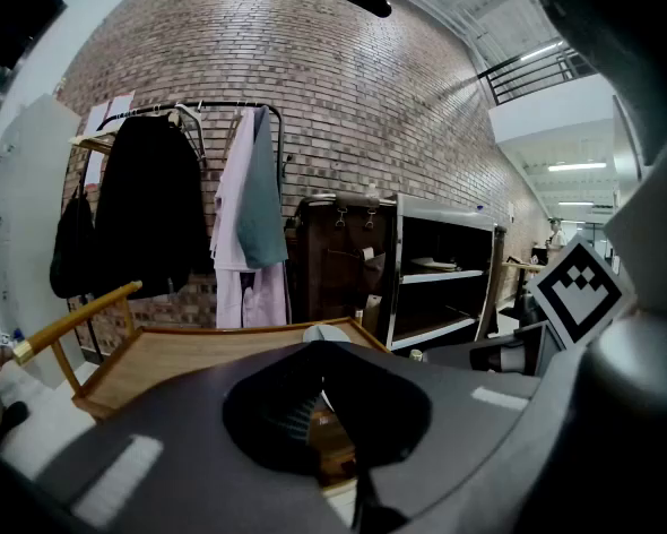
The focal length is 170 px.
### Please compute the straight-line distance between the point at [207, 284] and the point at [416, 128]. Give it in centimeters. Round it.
Around 187 cm, point to point.

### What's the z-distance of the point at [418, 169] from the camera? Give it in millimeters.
I'd estimate 1153 mm.

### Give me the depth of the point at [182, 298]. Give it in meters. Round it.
Somewhere near 0.74 m.

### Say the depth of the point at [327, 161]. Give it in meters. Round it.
About 0.90 m from the camera.

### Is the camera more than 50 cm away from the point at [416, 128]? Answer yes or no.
yes

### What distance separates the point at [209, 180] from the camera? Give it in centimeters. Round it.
It's about 68 cm away.

